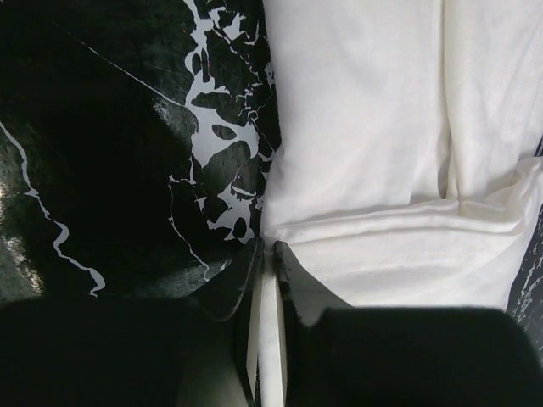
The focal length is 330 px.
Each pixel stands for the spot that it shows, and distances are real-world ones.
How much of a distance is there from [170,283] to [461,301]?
21.6 cm

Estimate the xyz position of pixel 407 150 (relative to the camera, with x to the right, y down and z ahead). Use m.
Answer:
(0.066, -0.028, 0.162)

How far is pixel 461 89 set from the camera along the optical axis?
156 mm

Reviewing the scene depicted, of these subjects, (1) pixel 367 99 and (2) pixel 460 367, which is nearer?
(2) pixel 460 367

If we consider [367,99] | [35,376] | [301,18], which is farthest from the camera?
[367,99]

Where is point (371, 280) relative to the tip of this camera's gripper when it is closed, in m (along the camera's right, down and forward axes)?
(0.057, 0.022, 0.035)

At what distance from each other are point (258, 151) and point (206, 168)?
22mm

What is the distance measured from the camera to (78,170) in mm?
105

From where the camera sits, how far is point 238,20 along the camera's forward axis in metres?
0.111

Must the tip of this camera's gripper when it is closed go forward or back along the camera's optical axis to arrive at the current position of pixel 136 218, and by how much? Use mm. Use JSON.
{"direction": "back", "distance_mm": 29}

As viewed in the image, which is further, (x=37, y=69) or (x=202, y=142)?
(x=202, y=142)

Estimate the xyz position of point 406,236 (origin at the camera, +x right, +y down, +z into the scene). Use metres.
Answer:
(0.073, 0.016, 0.180)

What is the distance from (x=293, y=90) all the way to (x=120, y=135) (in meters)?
0.062

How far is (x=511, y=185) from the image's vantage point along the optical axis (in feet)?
0.697

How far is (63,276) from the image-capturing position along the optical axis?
11.5 cm

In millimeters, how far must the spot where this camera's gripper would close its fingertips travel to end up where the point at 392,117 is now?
82

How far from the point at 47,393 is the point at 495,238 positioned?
0.237 m

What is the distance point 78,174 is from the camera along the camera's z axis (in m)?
0.105

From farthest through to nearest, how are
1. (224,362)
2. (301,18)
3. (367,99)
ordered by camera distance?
(367,99) > (301,18) > (224,362)

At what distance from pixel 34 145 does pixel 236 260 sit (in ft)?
0.232

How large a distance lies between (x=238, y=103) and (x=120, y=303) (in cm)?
10.0

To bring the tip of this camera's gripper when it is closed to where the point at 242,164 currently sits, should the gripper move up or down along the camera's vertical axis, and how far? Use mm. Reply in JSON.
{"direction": "up", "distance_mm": 36}

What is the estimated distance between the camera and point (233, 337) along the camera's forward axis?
0.271ft

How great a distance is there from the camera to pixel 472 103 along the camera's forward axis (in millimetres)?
161

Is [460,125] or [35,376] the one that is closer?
[35,376]

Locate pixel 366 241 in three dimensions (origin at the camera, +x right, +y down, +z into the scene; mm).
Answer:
(48, 18, 170)

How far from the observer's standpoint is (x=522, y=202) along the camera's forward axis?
204 millimetres
